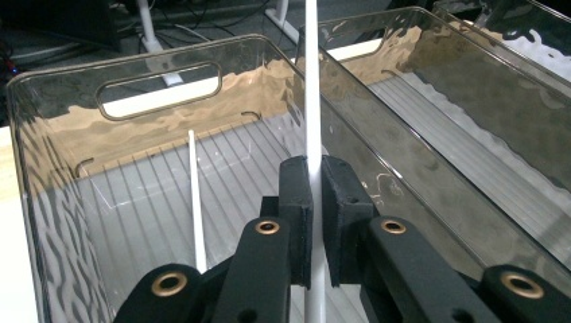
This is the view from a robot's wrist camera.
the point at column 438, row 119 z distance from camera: 30 centimetres
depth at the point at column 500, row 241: 15 centimetres
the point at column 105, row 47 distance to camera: 116 centimetres
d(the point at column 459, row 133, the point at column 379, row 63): 11 centimetres
